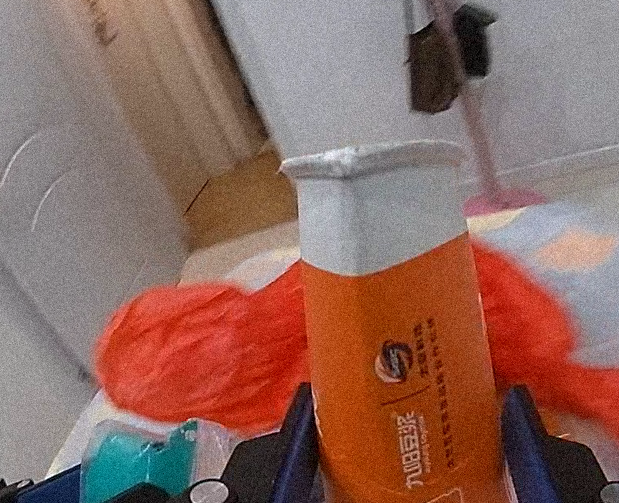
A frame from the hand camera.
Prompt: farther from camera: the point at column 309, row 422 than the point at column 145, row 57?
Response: no

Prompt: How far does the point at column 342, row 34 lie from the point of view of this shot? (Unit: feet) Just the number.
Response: 5.5

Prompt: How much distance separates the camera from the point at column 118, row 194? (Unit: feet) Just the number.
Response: 7.4

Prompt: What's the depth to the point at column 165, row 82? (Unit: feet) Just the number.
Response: 10.8

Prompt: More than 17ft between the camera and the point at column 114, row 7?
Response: no

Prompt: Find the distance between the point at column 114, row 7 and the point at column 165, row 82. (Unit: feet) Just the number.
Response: 2.2

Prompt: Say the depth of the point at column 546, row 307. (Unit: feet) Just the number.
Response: 0.8

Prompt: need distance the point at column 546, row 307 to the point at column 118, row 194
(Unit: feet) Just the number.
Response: 7.5

